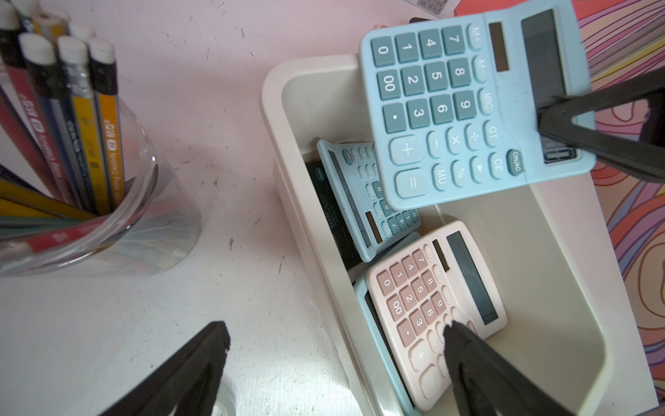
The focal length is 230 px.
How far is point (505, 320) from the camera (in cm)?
24.3
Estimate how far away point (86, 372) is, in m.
0.181
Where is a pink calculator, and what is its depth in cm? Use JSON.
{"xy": [431, 298], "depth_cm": 22.7}
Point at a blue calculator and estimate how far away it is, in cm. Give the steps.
Position in the image: (449, 108)
Edges: (371, 123), (590, 81)
Apparent size = √((590 - 371)² + (123 - 81)²) = 223 px
Real size ≈ 15.8 cm
Depth = focal length · real size / apparent size = 230 · 15.8 / 223 = 16.3 cm
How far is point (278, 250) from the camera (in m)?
0.256
